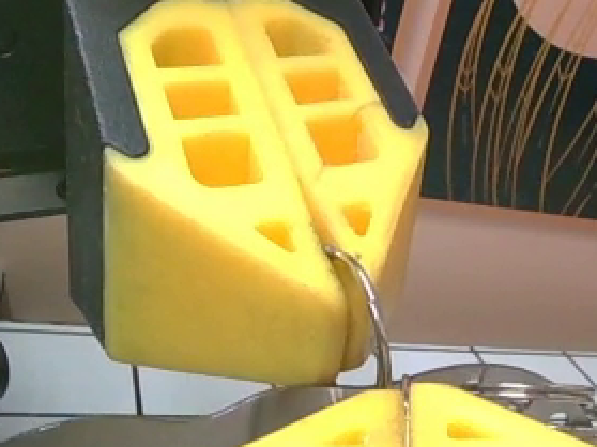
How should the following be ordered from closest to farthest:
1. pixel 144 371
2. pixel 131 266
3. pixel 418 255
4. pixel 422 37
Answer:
pixel 131 266 → pixel 144 371 → pixel 422 37 → pixel 418 255

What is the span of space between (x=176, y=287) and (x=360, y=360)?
2.7cm

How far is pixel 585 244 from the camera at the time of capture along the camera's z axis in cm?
85.3

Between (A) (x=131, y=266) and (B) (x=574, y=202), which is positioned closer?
(A) (x=131, y=266)

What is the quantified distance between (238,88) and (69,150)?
0.030 m

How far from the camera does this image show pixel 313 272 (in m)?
0.111

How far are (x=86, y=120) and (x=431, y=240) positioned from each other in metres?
0.697

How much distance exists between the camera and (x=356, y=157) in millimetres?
134

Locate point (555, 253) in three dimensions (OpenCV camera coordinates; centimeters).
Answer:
(26.1, 3.1, 84.7)

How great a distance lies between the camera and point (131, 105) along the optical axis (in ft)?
0.402

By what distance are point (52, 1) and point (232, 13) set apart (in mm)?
35

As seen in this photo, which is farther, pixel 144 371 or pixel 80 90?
pixel 144 371

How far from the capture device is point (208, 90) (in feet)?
0.424

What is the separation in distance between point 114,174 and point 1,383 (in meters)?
0.321

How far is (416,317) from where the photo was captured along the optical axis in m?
0.834

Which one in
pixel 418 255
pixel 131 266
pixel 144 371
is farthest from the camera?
pixel 418 255

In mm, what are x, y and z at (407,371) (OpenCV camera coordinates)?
(92, 121, 716)

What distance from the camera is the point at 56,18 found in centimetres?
15.5

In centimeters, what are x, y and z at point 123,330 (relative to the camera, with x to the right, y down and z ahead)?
(-2.5, 1.5, 12.6)

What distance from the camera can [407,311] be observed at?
827 millimetres

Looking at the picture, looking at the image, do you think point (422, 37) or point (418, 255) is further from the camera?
point (418, 255)

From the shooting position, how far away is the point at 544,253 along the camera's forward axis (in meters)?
0.843

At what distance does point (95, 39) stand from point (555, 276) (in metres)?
0.788
